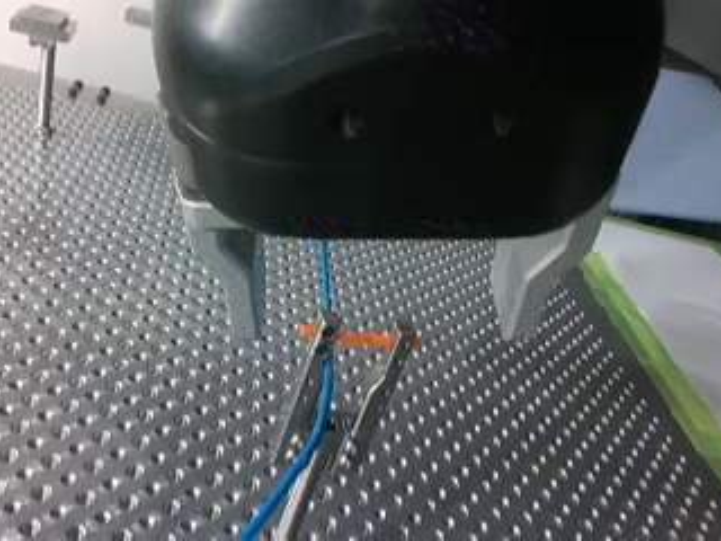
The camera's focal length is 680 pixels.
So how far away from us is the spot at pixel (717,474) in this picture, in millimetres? Approximately 492 mm.
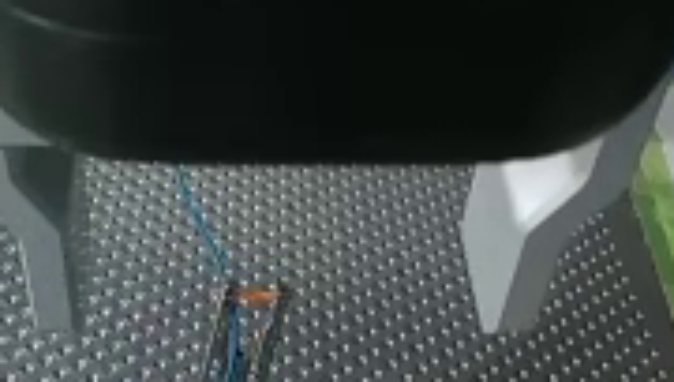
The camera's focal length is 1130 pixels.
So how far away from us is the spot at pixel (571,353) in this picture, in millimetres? Approximately 797 mm.
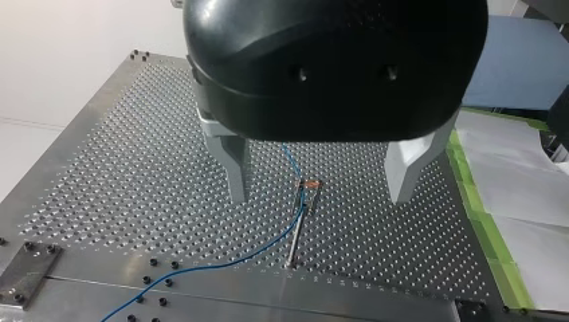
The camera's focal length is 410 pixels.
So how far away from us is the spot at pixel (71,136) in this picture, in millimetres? Approximately 776 mm.
